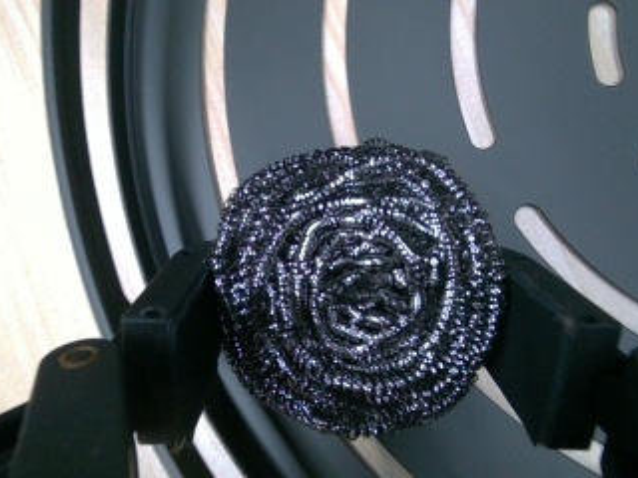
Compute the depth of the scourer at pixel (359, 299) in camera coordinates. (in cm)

6.5 cm

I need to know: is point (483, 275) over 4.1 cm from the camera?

Yes

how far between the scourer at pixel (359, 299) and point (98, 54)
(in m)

0.139 m

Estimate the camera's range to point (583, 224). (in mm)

130 mm

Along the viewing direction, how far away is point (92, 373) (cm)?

5.9 cm

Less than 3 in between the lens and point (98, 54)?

No

